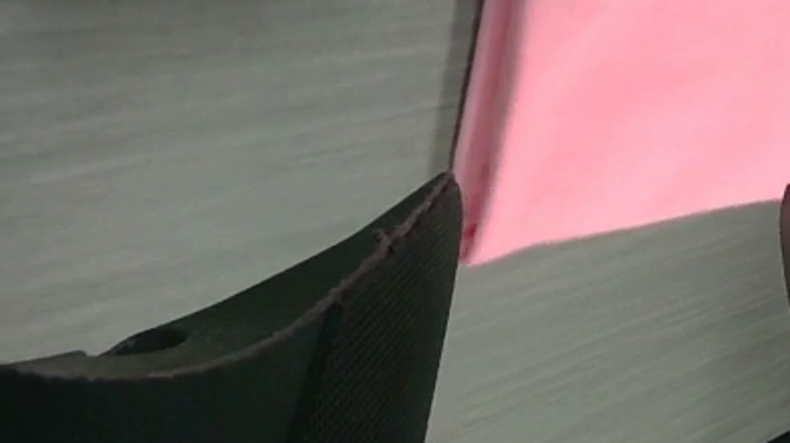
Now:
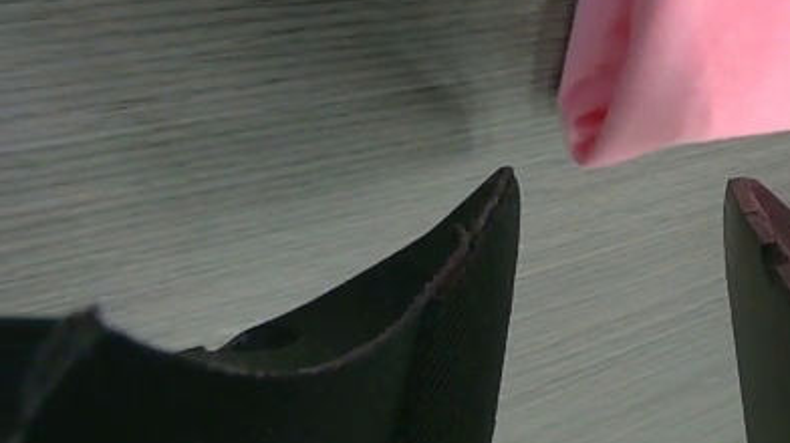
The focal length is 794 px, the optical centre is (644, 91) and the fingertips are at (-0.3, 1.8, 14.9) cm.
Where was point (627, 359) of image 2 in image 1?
[526, 406]
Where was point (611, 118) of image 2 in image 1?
[479, 233]
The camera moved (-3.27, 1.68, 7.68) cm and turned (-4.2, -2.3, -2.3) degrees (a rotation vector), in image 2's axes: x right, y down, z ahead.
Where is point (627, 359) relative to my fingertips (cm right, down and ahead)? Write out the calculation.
Match in image 1: (526, 406)
Lens distortion: small
Corrected for the turn = (526, 406) rotated by (4.2, 2.3, 2.3) degrees = (550, 335)
Parallax in x = 550 - 627 = -77 px
Pixels from centre = 550 - 644 = -94 px
Depth = (focal length × move right - pixels from centre × move ahead) / parallax = (794 × (-3.27) - (-94) × 7.68) / (-77) = (-2596.38 - (-721.92)) / (-77) = -1874.46 / (-77) = 24.3 cm
Right of the camera = (x - centre x) × depth / focal length = (627 - 644) × 24.3 / 794 = -0.5 cm
Down from the camera = (y - centre y) × depth / focal length = (359 - 91) × 24.3 / 794 = 8.2 cm
From the fingertips = (right, down, depth) - fingertips = (-0.5, 8.2, 24.3) - (-0.3, 1.8, 14.9) = (-0.2, 6.4, 9.4) cm
Between the fingers? no
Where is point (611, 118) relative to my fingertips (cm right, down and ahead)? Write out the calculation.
Match in image 1: (479, 233)
Lens distortion: small
Corrected for the turn = (479, 233) rotated by (4.2, 2.3, 2.3) degrees = (509, 167)
Parallax in x = 509 - 611 = -102 px
Pixels from centre = 509 - 644 = -135 px
Depth = (focal length × move right - pixels from centre × move ahead) / parallax = (794 × (-3.27) - (-135) × 7.68) / (-102) = (-2596.38 - (-1036.8)) / (-102) = -1559.58 / (-102) = 15.3 cm
Right of the camera = (x - centre x) × depth / focal length = (611 - 644) × 15.3 / 794 = -0.6 cm
Down from the camera = (y - centre y) × depth / focal length = (118 - 91) × 15.3 / 794 = 0.5 cm
From the fingertips = (right, down, depth) - fingertips = (-0.6, 0.5, 15.3) - (-0.3, 1.8, 14.9) = (-0.3, -1.3, 0.4) cm
Between the fingers? maybe
